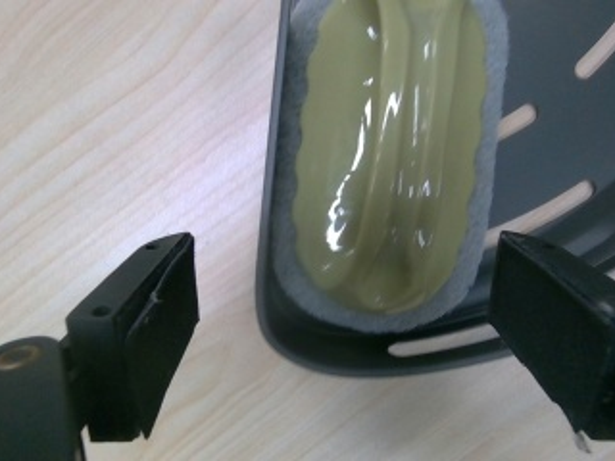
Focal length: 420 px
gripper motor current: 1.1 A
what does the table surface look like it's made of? light wood or wood-look laminate
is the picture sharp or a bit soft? a bit soft
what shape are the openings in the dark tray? they're long narrow slots with rounded ends.
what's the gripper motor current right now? the gripper motor current is 1.1 A.
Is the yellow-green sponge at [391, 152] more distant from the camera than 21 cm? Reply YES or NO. NO.
